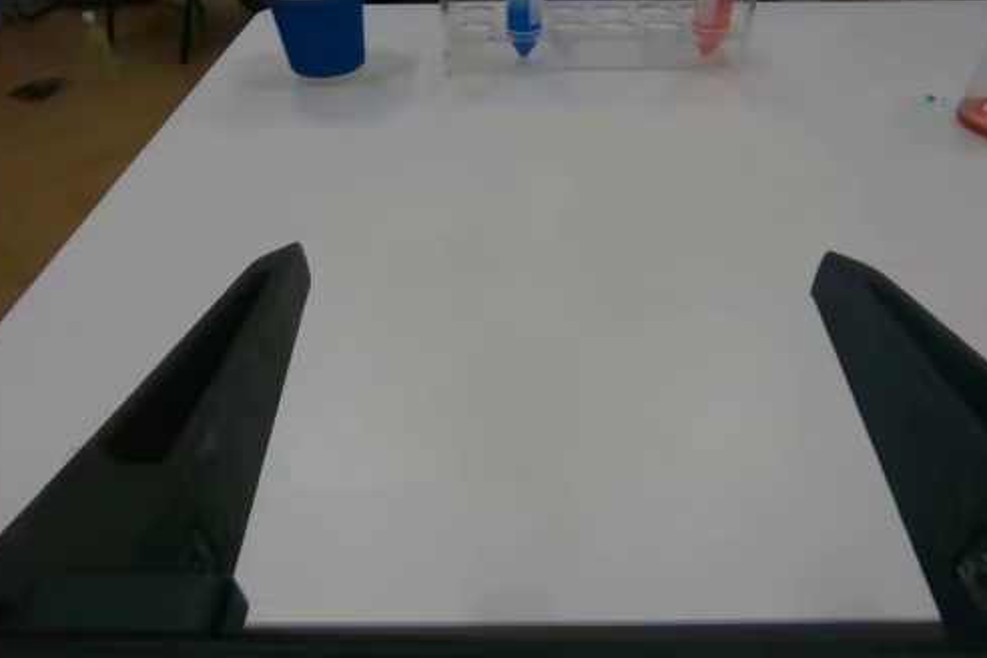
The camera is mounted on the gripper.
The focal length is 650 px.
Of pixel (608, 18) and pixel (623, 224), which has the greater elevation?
Pixel (608, 18).
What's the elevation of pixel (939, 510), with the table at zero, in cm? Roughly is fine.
14 cm.
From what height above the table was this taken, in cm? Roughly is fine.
23 cm.
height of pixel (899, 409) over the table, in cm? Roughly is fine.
15 cm.
